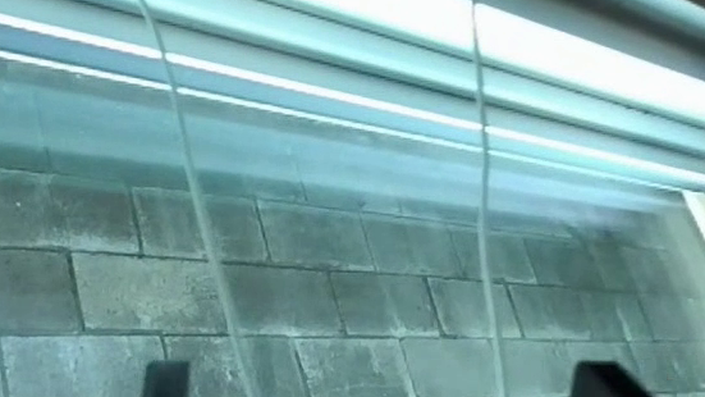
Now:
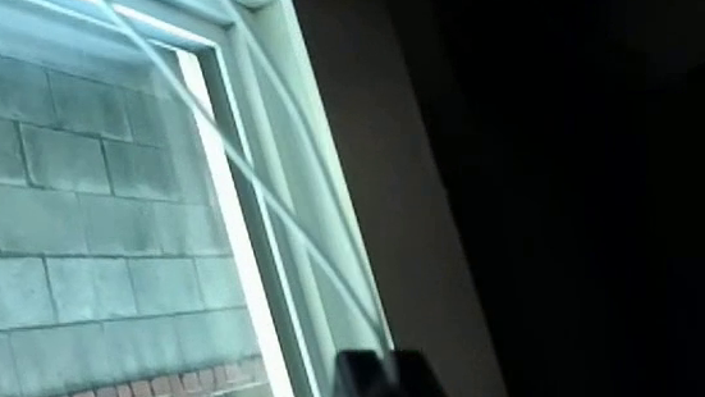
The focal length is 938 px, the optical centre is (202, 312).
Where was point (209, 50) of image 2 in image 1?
out of view
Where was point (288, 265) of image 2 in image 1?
out of view
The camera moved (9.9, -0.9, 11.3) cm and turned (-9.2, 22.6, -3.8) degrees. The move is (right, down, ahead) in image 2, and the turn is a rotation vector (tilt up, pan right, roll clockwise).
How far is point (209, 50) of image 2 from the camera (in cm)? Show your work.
Same point in image 1: out of view, so can't triangulate
Estimated depth ≈ 63.7 cm
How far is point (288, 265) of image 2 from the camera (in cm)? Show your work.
Same point in image 1: out of view, so can't triangulate
Estimated depth ≈ 61.6 cm
